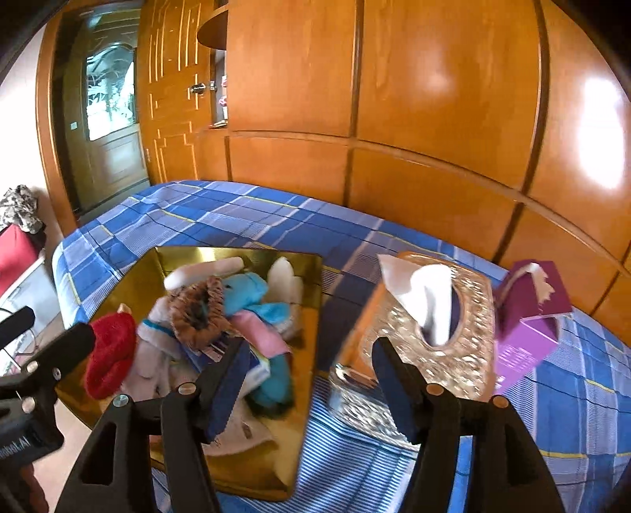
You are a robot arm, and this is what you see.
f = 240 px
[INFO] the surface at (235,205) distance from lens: 536 mm
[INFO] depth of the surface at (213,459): 157 mm
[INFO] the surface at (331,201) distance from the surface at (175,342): 479 mm
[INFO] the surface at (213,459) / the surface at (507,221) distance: 595 mm
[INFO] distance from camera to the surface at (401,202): 476 mm
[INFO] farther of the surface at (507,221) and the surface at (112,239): The surface at (112,239)
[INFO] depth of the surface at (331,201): 567 mm
